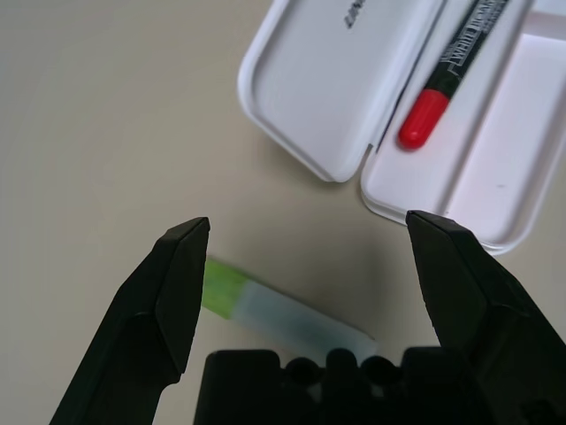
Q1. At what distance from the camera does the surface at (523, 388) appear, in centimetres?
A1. 6.9 centimetres

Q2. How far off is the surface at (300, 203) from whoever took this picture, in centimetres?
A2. 21.0 centimetres

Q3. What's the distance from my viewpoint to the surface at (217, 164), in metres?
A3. 0.230 metres

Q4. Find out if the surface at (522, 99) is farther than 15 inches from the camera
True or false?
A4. False

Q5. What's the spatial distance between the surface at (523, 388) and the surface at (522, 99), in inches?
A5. 7.0 inches

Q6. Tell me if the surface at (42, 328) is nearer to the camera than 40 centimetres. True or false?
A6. True

